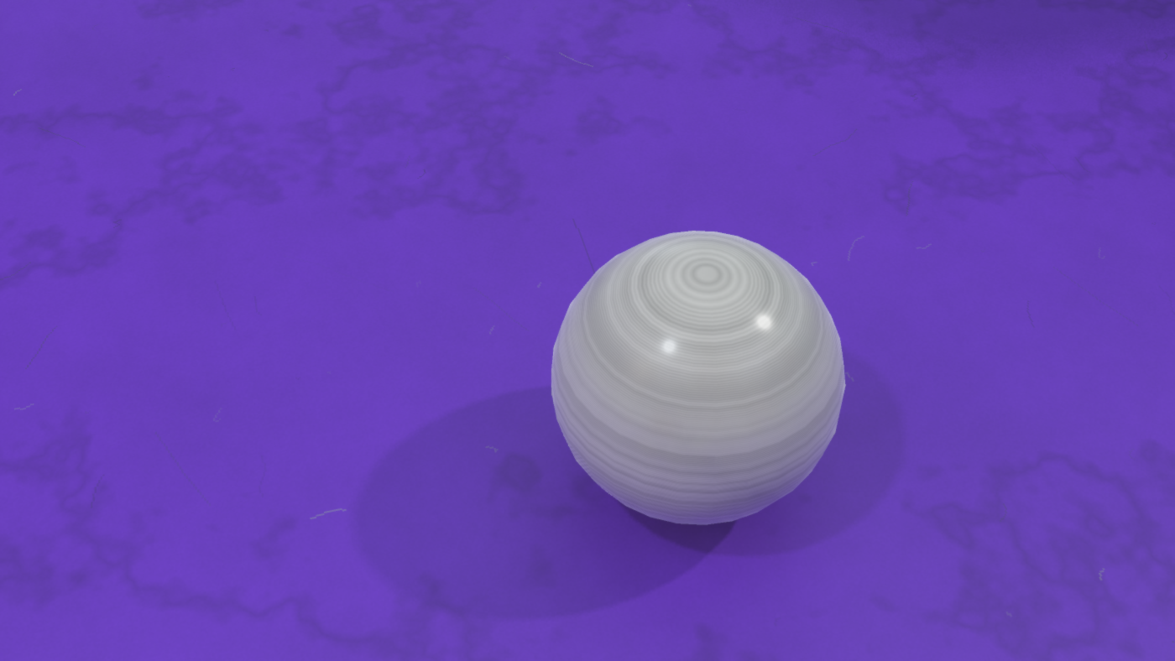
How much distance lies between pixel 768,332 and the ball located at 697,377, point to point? ~1.8 centimeters.
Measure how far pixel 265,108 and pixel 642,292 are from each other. ~19.2 centimeters.
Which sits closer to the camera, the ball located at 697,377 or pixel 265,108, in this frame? The ball located at 697,377.
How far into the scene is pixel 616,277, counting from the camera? ~30.9 centimeters.
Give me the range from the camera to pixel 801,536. ~33.5 centimeters.
